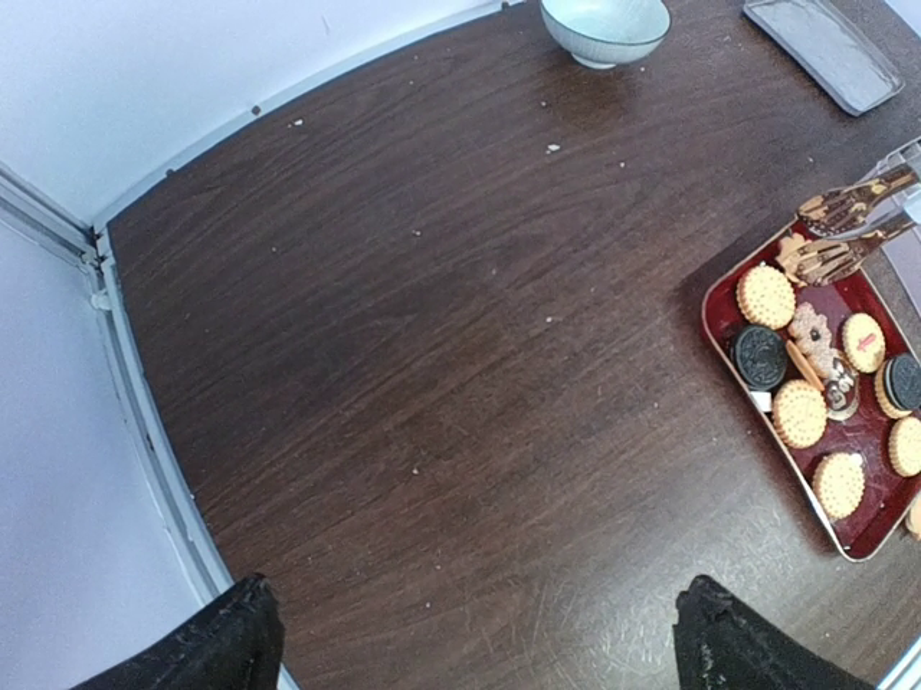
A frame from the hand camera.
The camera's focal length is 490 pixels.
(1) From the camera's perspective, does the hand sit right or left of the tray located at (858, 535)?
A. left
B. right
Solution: A
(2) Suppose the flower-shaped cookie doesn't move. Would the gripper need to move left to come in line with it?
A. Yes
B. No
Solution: B
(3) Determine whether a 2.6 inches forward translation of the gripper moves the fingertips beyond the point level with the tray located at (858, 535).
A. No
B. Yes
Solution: A
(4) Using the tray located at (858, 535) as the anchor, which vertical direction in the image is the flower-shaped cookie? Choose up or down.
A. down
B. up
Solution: B
